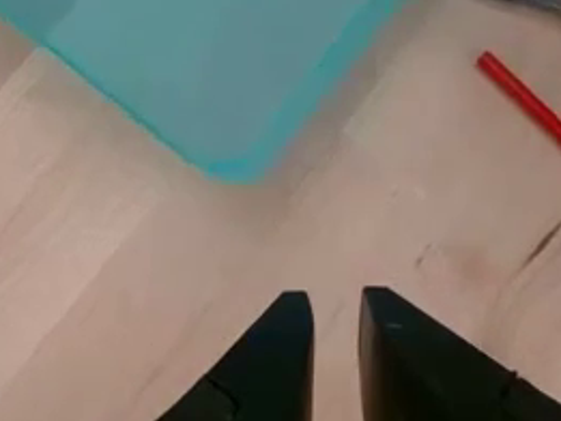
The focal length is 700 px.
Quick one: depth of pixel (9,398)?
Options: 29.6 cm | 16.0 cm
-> 29.6 cm
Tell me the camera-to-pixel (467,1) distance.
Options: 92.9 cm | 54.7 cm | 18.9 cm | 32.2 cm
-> 32.2 cm
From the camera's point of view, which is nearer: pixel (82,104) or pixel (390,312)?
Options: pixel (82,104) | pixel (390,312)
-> pixel (390,312)
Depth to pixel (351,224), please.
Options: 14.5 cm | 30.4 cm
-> 30.4 cm
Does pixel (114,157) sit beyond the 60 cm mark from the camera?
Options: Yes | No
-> No
